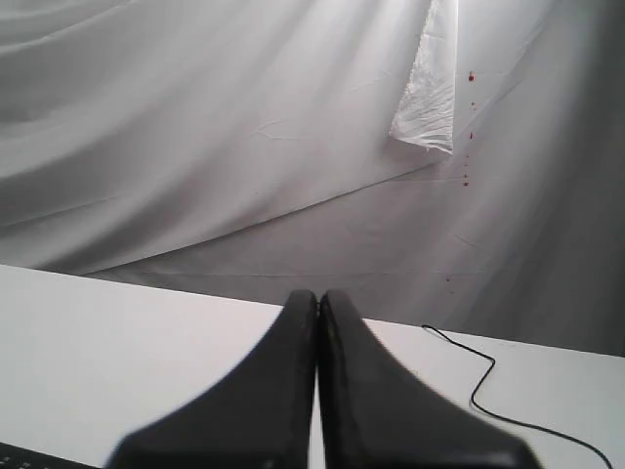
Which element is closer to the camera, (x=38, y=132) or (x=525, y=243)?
(x=525, y=243)

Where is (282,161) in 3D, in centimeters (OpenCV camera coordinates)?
(-7.2, -12.8, 117.5)

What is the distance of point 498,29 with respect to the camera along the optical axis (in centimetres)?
105.8

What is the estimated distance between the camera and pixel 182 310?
0.703m

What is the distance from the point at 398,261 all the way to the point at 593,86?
1.905 feet

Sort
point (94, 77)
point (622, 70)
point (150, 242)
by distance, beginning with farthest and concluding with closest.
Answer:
point (150, 242)
point (94, 77)
point (622, 70)

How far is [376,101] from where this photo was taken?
111.7cm

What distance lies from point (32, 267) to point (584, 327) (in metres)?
1.437

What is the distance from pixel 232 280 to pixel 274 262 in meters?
0.128

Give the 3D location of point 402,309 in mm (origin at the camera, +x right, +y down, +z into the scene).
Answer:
(233, 244, 1235)

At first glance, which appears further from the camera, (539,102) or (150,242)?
(150,242)

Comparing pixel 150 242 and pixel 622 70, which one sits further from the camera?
pixel 150 242

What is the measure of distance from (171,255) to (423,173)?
68.6 centimetres

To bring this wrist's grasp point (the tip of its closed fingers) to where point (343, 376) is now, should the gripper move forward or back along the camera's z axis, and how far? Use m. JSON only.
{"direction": "back", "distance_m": 0.044}

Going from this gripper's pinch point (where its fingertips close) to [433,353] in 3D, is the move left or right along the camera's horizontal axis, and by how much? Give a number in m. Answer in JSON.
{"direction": "right", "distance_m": 0.158}

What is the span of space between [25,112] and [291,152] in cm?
68.1

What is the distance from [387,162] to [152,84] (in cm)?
59.4

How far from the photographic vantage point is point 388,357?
8.5 centimetres

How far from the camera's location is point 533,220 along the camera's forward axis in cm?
114.2

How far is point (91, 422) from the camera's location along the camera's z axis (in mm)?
461

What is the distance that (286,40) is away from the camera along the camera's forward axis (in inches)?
43.59

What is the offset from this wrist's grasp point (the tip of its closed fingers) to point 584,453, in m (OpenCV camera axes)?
(0.261, 0.197, 0.347)

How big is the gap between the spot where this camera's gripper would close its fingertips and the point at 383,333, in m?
0.585

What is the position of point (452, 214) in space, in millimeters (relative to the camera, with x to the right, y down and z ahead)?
(339, 1, 1163)

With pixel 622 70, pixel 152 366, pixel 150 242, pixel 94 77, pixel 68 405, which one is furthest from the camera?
pixel 150 242

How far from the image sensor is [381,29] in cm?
107.9

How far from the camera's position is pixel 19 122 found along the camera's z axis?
123.2 centimetres
